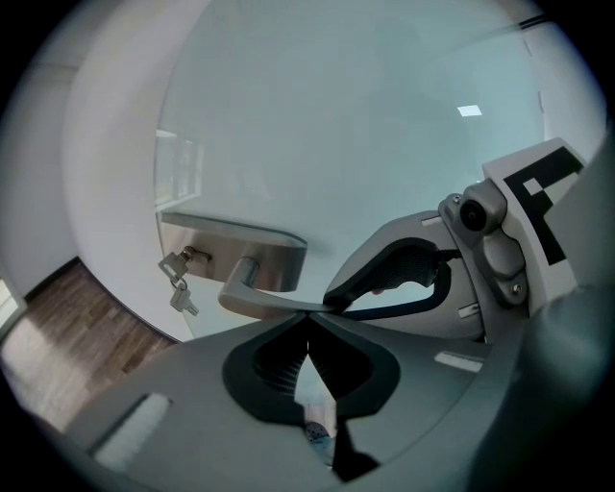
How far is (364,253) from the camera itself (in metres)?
0.092

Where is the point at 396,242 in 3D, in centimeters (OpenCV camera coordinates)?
(5.4, 0.1, 8.1)

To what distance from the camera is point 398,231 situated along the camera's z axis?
0.279 feet

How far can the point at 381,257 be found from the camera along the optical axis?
8.4 cm

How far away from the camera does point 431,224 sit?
74 mm

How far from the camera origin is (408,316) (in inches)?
2.42

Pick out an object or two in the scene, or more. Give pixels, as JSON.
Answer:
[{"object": "steel lock plate", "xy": [232, 241]}, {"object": "handle", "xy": [255, 301]}]

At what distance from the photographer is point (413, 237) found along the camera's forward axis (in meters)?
0.076

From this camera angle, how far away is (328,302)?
0.092m

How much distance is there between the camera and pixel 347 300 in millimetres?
90
